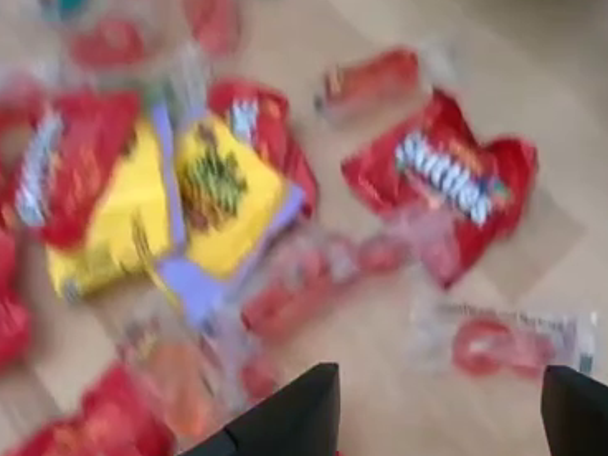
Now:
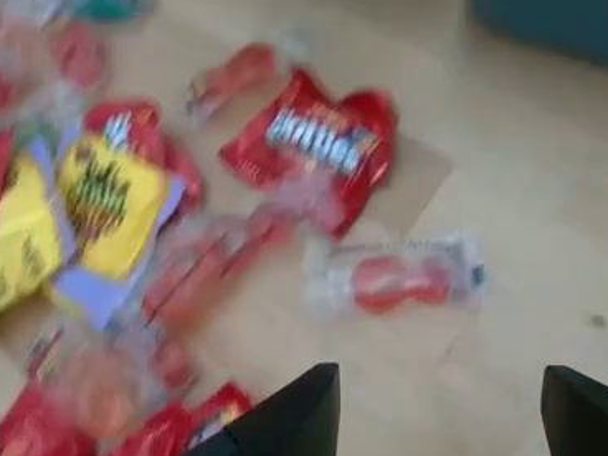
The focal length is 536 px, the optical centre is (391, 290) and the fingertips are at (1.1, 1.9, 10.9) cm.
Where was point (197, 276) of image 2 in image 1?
[300, 296]
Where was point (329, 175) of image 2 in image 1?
[453, 219]
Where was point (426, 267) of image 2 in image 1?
[533, 343]
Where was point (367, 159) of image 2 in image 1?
[497, 214]
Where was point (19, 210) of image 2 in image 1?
[133, 182]
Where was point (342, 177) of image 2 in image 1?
[467, 225]
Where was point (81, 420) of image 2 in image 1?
[163, 413]
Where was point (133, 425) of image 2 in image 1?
[210, 430]
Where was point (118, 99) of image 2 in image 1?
[247, 82]
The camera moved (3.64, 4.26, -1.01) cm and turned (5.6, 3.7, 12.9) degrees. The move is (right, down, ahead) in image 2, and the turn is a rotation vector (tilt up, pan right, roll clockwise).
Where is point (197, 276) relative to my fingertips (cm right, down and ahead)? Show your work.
Same point in image 1: (300, 296)
Lens distortion: small
Without the rotation = (300, 296) rotated by (-5.6, -3.7, -12.9) degrees = (273, 373)
Parallax in y = 373 - 276 = 97 px
Pixels from centre = 373 - 290 = 83 px
Depth = (focal length · move down - pixels from centre · move ahead) / parallax = (536 · 4.26 - 83 · (-1.01)) / 97 = (2283.36 - (-83.83)) / 97 = 2367.19 / 97 = 24.4 cm
Right of the camera = (x - centre x) · depth / focal length = (197 - 391) · 24.4 / 536 = -8.8 cm
Down from the camera = (y - centre y) · depth / focal length = (276 - 290) · 24.4 / 536 = -0.6 cm
From the fingertips = (right, down, depth) - fingertips = (-8.8, -0.6, 24.4) - (1.1, 1.9, 10.9) = (-9.9, -2.5, 13.5) cm
Between the fingers? no
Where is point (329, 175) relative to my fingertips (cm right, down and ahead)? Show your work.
Same point in image 1: (453, 219)
Lens distortion: small
Without the rotation = (453, 219) rotated by (-5.6, -3.7, -12.9) degrees = (407, 264)
Parallax in y = 264 - 175 = 89 px
Pixels from centre = 264 - 290 = -26 px
Depth = (focal length · move down - pixels from centre · move ahead) / parallax = (536 · 4.26 - (-26) · (-1.01)) / 89 = (2283.36 - 26.26) / 89 = 2257.1 / 89 = 25.4 cm
Right of the camera = (x - centre x) · depth / focal length = (329 - 391) · 25.4 / 536 = -2.9 cm
Down from the camera = (y - centre y) · depth / focal length = (175 - 290) · 25.4 / 536 = -5.4 cm
From the fingertips = (right, down, depth) - fingertips = (-2.9, -5.4, 25.4) - (1.1, 1.9, 10.9) = (-4.0, -7.3, 14.5) cm
Between the fingers? no
